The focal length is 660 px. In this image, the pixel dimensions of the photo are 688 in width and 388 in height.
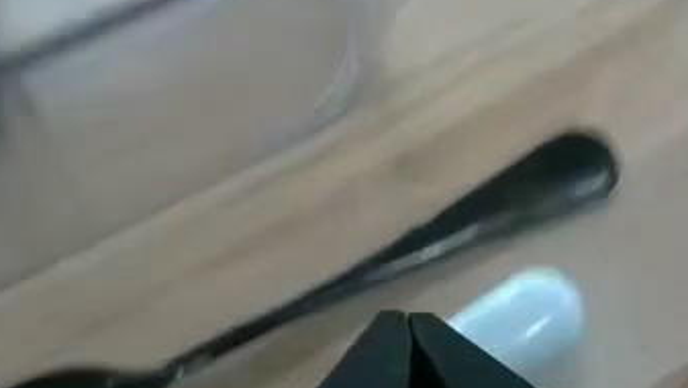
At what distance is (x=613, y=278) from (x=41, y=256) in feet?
0.391

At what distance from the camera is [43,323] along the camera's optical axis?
12.8cm

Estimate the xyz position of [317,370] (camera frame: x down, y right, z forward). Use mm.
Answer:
(35, -5, 129)

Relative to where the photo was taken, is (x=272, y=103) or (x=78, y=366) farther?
(x=272, y=103)

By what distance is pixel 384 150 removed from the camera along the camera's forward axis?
14.7 centimetres

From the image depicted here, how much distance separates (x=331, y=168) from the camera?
14.4cm

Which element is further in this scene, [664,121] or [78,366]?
[664,121]

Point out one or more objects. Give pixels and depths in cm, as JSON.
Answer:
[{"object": "white handle", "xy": [513, 309], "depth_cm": 13.4}, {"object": "dark steel fork", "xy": [368, 272], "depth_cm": 13.7}]

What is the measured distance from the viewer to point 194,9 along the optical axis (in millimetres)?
155

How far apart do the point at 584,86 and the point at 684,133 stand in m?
0.026

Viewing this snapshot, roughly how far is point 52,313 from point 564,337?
10.3 cm

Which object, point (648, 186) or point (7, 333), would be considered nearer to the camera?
point (7, 333)

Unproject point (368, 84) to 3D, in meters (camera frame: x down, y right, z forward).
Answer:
(-0.025, 0.006, 0.152)

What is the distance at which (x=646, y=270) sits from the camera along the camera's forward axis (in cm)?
14.2

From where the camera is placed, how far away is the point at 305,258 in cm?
13.7

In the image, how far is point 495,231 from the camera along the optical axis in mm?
142

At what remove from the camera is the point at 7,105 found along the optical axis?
14.2 cm

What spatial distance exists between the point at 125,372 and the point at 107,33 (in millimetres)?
75
